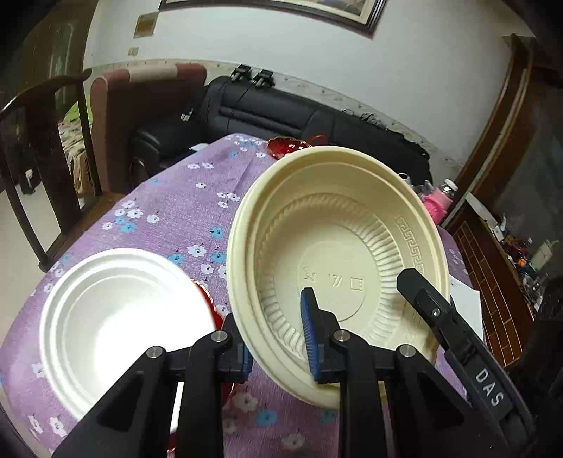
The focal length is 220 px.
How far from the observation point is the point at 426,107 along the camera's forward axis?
1.19 metres

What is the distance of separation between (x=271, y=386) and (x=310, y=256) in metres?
0.17

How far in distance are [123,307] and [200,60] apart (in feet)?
6.61

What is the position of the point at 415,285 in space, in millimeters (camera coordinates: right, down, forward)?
(85, 31, 115)

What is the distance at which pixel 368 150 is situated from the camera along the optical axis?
4.358ft

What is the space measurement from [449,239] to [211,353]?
2.804 ft

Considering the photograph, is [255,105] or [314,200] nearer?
[314,200]

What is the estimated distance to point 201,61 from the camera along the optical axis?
4.252 ft

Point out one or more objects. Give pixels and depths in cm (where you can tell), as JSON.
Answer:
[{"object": "red bowl", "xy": [208, 299]}, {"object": "cream plastic bowl", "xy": [337, 246], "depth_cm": 14.9}, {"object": "purple flowered tablecloth", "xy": [169, 211], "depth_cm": 32.6}, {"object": "white bowl", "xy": [116, 327], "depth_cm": 14.1}, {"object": "black sofa", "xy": [299, 112], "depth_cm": 127.7}]

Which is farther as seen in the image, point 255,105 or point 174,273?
point 255,105

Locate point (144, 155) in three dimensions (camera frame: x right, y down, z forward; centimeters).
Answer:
(-80.7, -48.7, 103.4)

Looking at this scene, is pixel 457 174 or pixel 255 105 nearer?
pixel 255 105

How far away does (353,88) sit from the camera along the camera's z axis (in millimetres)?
1273

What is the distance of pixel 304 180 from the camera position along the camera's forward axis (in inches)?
4.94

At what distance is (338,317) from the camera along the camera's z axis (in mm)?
132

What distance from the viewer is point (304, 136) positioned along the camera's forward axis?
1.32 meters

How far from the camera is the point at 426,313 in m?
0.10

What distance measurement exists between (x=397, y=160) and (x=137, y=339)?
65.29 inches
